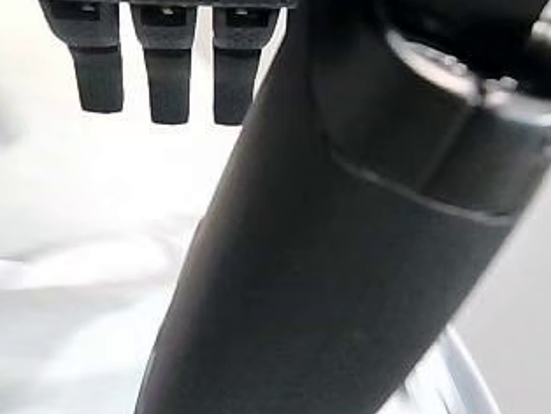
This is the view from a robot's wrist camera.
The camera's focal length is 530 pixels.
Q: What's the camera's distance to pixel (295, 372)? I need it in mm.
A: 89 mm
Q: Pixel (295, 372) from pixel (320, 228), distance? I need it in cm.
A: 2.9 cm
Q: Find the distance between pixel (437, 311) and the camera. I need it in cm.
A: 8.1 cm
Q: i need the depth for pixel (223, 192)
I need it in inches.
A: 3.2 in
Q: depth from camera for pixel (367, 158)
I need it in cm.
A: 6.6 cm
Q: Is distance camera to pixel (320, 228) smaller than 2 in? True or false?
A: false
